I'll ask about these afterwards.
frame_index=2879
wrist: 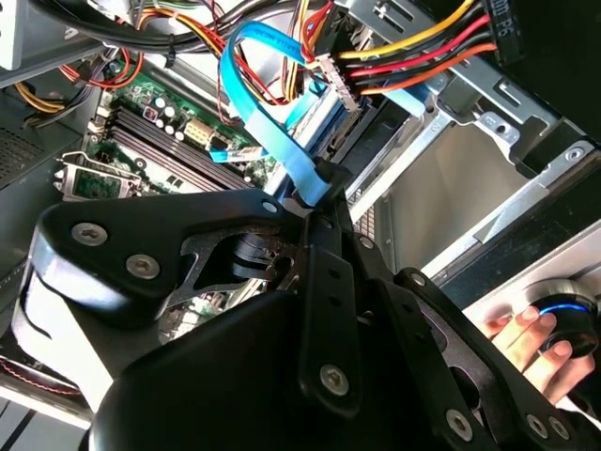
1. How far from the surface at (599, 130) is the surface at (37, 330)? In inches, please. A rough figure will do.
6 inches
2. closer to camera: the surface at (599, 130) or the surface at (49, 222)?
The surface at (49, 222)
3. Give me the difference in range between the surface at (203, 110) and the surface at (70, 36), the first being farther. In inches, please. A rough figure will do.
3 inches
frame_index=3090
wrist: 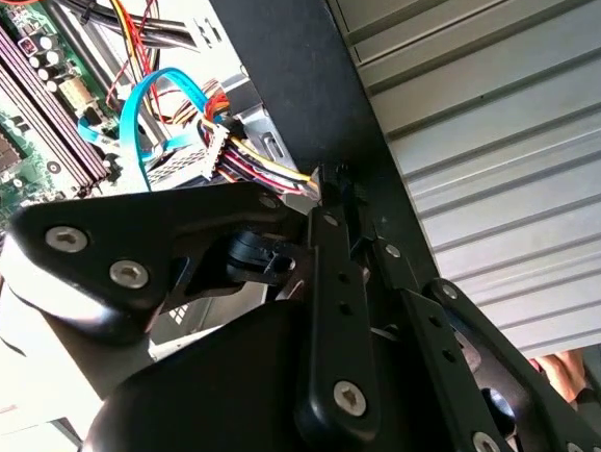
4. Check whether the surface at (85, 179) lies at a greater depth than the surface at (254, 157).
Yes
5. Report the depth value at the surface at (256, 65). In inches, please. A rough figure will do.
6 inches
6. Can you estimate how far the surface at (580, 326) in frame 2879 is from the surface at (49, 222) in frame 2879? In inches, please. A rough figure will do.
17 inches
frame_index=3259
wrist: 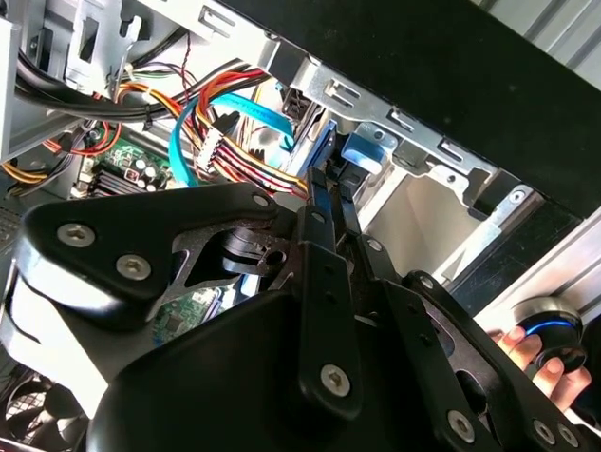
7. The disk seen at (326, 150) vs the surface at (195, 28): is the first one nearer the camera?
No
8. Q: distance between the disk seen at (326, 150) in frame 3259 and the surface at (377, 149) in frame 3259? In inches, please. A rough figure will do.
1 inch
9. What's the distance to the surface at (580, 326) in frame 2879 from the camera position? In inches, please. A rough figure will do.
13 inches
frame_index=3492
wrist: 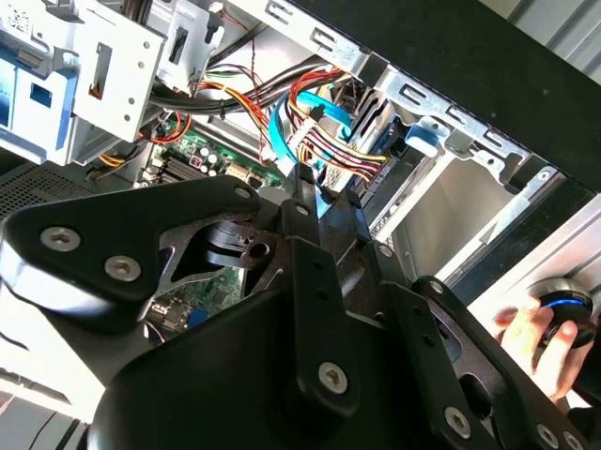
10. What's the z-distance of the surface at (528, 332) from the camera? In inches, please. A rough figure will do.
16 inches
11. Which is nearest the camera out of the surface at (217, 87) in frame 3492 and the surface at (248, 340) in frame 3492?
The surface at (248, 340) in frame 3492
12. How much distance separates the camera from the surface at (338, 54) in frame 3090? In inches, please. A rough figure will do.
5 inches
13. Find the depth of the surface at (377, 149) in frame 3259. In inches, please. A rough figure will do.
6 inches
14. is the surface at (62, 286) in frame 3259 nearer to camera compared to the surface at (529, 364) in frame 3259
Yes
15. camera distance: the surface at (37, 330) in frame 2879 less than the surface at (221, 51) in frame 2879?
Yes
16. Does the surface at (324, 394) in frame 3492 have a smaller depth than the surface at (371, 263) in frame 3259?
Yes
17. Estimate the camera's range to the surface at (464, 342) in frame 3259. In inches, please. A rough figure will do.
4 inches
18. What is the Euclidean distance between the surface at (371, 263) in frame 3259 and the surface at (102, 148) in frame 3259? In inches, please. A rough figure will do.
11 inches
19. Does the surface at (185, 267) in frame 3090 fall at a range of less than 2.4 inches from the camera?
No
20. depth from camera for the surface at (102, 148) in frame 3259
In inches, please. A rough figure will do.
12 inches
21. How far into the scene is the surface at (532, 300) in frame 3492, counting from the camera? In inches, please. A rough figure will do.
17 inches
